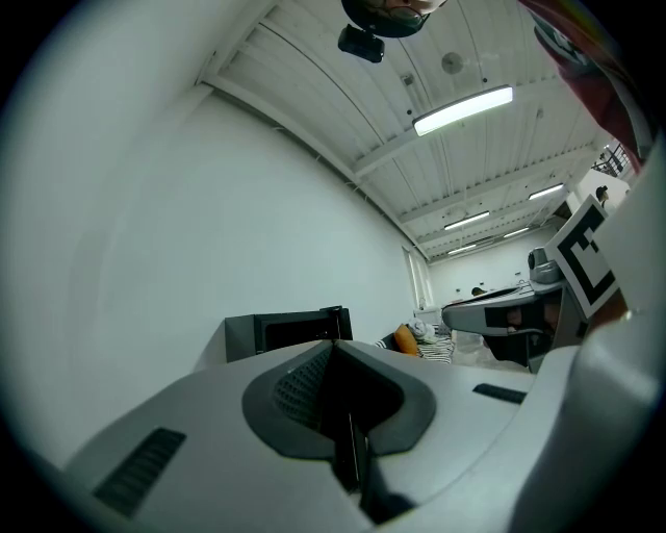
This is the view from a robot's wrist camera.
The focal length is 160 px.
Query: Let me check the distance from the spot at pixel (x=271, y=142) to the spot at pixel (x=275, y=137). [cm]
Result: 12.4 cm
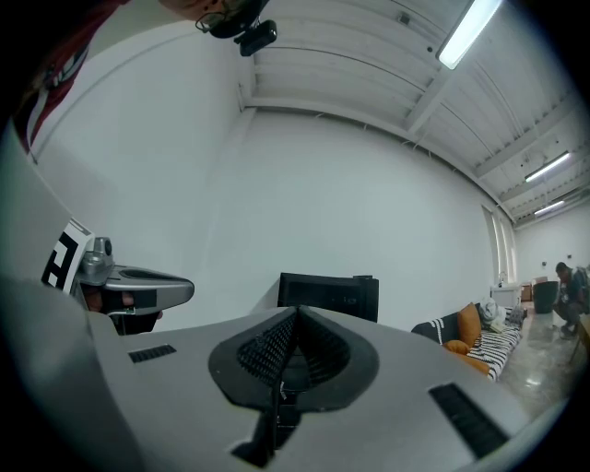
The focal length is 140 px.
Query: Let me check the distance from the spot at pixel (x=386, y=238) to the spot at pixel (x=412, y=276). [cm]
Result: 46.0 cm
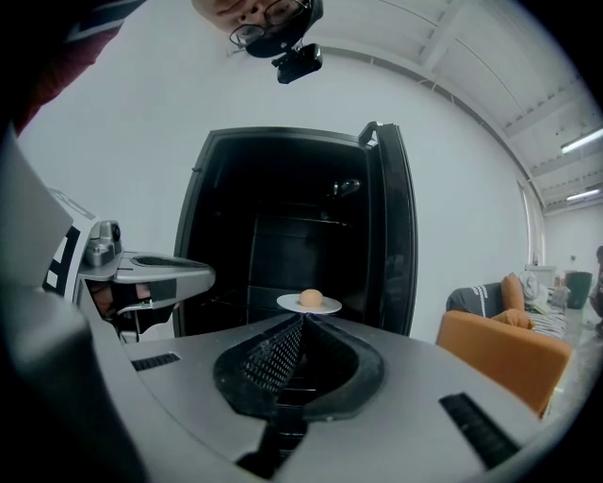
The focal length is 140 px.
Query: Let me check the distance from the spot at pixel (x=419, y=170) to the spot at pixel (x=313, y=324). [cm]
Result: 100.5 cm
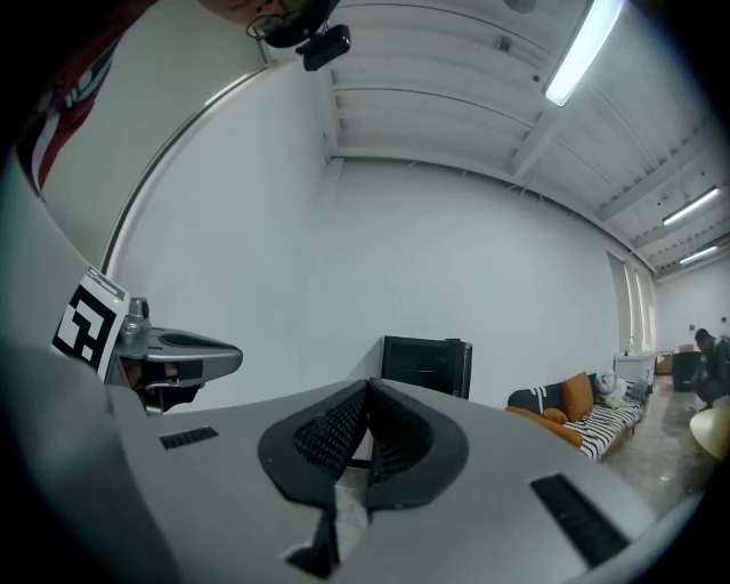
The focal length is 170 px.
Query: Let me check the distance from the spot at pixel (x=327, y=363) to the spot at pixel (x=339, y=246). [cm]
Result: 97.0 cm
